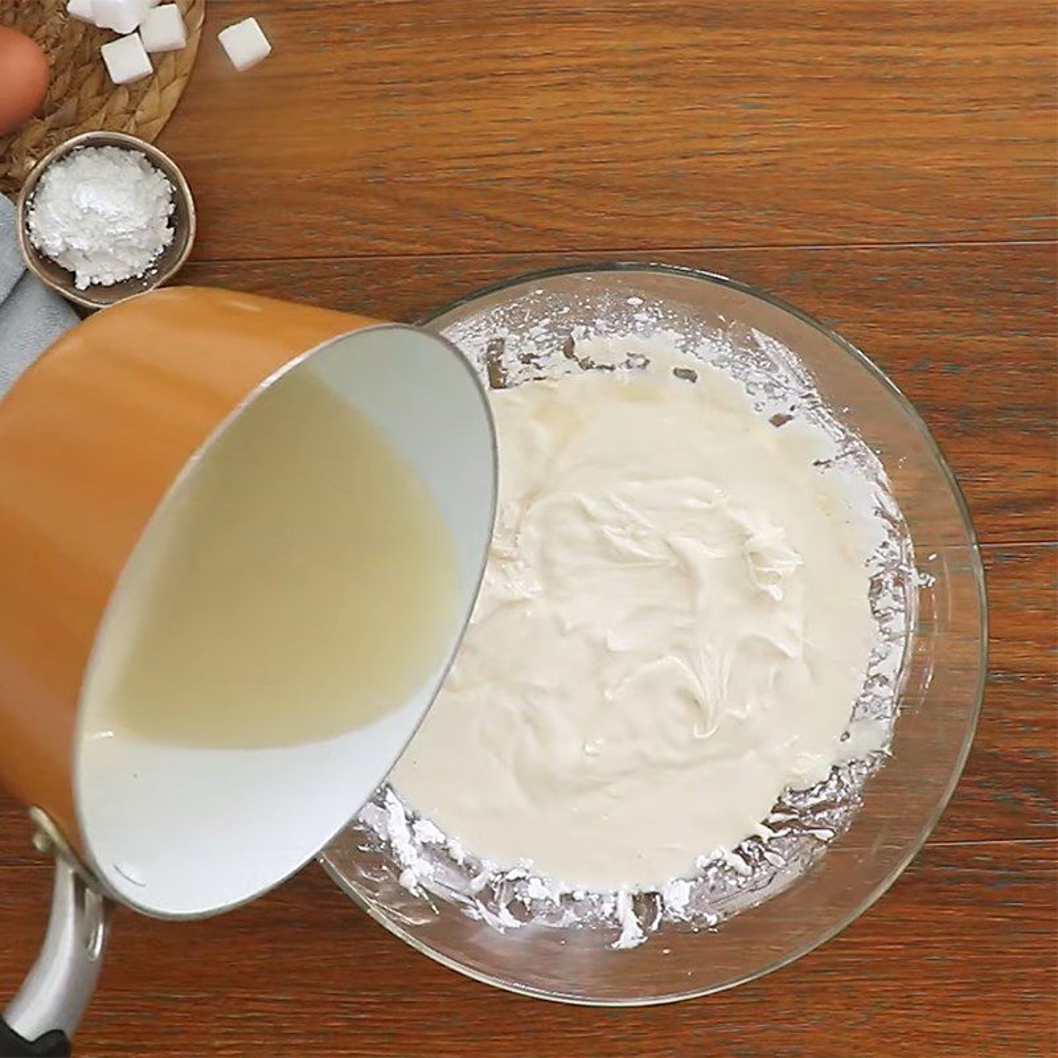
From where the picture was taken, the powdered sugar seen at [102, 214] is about 67.0 cm away.
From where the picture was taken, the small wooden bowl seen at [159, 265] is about 68.1 cm away.
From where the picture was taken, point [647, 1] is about 69.5 cm away.
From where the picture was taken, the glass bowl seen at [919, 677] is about 68.1 cm away.
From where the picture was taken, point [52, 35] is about 68.5 cm away.
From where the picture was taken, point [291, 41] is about 69.3 cm away.
